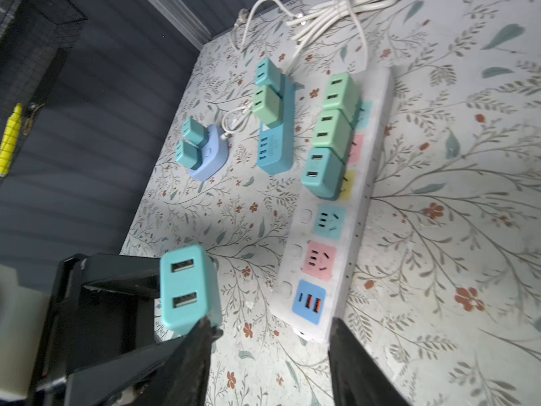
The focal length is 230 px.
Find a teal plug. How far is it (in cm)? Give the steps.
Position in the image: (194, 132)
Opposite edges: (183, 124), (206, 141)
Size in the image = √((206 - 183)² + (141 - 124)²) = 29 px
Real size ≈ 5.5 cm
Distance from the camera = focal length × real size / size in the image = 230 × 5.5 / 29 = 43.6 cm
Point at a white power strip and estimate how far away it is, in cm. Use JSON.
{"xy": [321, 217], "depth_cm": 26.6}
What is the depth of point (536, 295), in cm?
17.1
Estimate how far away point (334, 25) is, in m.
0.393
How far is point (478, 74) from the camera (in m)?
0.238
